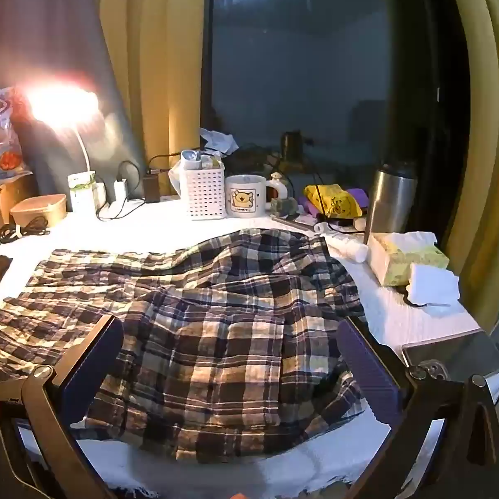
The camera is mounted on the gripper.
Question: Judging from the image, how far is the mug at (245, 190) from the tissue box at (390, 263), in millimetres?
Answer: 334

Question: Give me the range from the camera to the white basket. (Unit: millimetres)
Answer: 522

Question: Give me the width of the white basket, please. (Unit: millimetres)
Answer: 90

